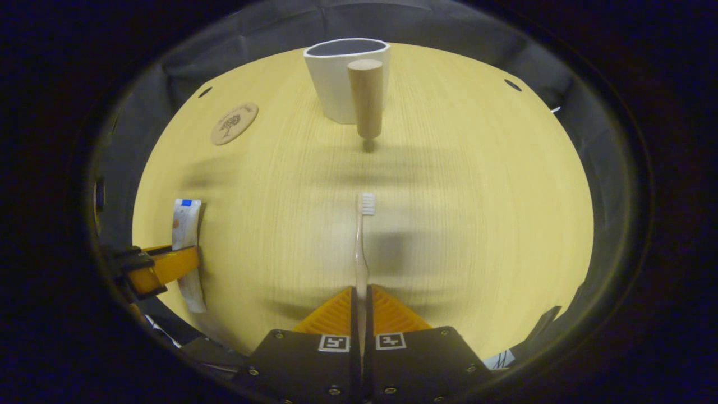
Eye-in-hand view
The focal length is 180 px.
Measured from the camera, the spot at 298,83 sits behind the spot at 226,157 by 0.029 m.
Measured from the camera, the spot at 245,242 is 0.155 m away.
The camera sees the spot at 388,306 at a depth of 0.105 m.
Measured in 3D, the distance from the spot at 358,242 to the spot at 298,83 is 0.284 m.
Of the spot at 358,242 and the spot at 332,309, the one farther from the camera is the spot at 358,242.
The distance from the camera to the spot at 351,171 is 0.167 m.
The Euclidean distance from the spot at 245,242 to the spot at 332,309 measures 0.118 m.
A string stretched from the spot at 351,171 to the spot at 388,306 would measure 0.134 m.
